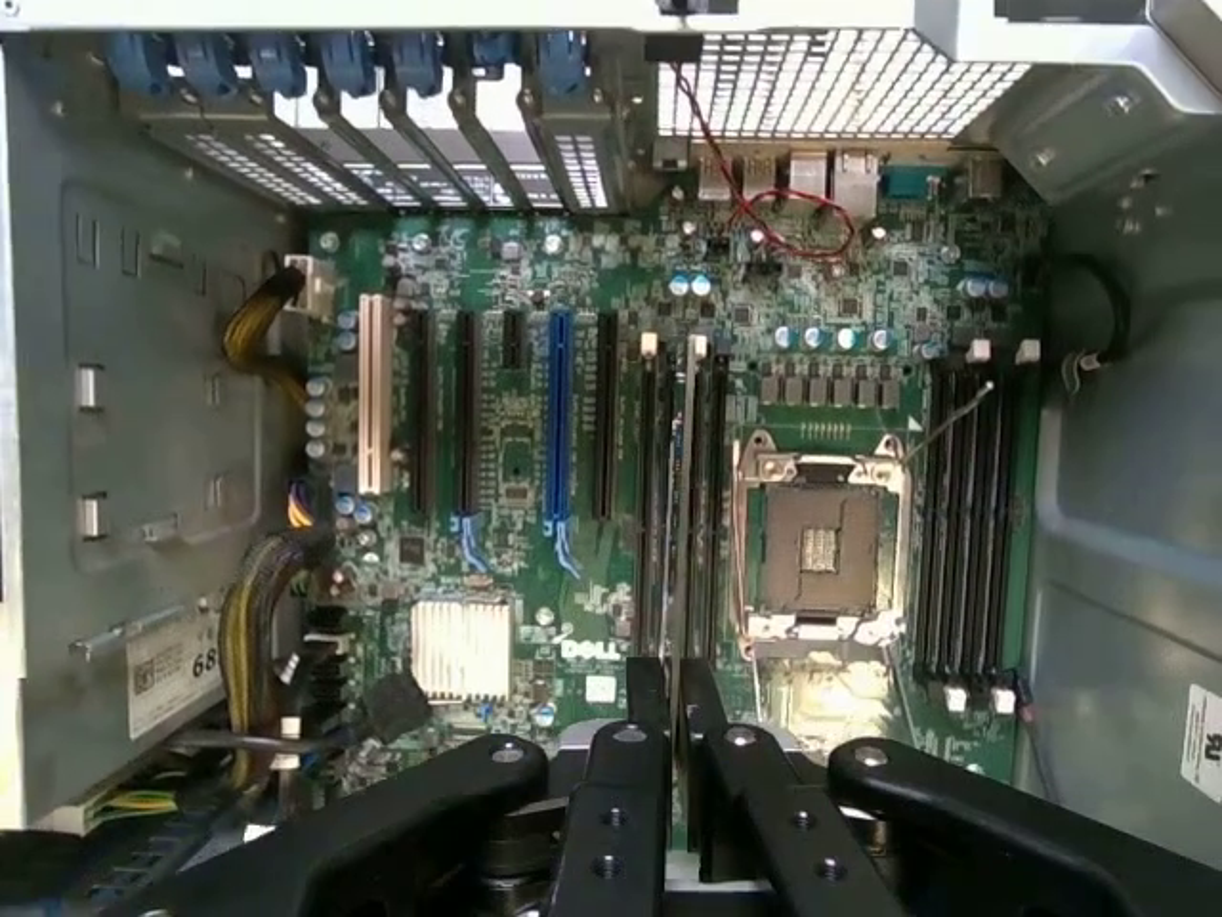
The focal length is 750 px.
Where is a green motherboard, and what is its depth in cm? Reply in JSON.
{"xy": [499, 591], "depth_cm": 34.0}
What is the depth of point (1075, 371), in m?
0.30
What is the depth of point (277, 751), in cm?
26.7
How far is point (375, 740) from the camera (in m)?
0.35
